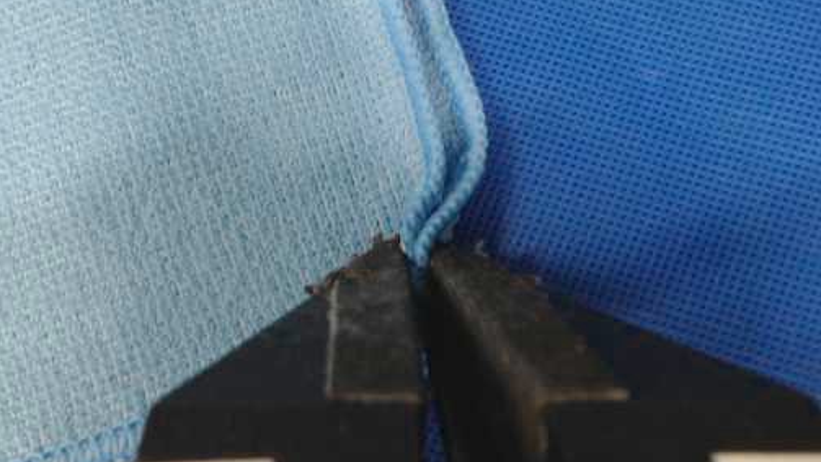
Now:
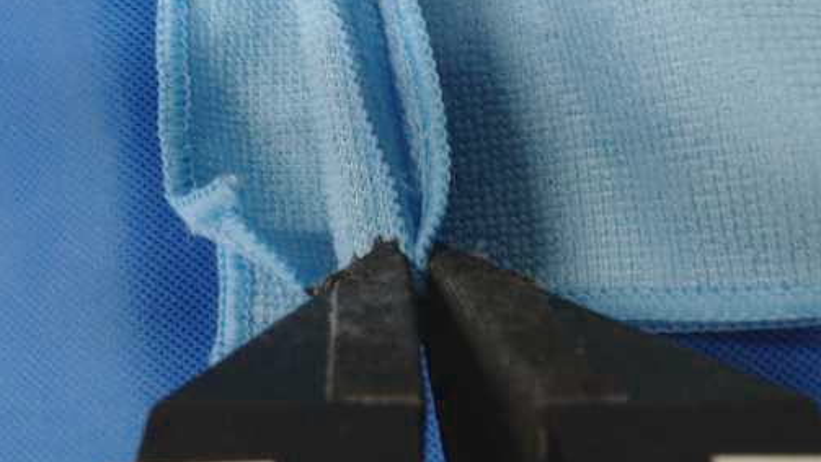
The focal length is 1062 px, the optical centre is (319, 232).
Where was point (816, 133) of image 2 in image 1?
out of view
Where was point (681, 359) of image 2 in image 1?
on the gripper
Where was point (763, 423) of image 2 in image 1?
on the gripper
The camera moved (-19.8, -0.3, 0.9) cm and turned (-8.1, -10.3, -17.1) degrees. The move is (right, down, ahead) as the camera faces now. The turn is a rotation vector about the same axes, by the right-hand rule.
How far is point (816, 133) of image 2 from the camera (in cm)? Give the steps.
Match in image 1: out of view, so can't triangulate
Depth by eye ≈ 17.0 cm
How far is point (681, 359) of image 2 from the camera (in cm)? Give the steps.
Match in image 1: it moves with the camera, so can't triangulate
Depth by eye ≈ 10.0 cm
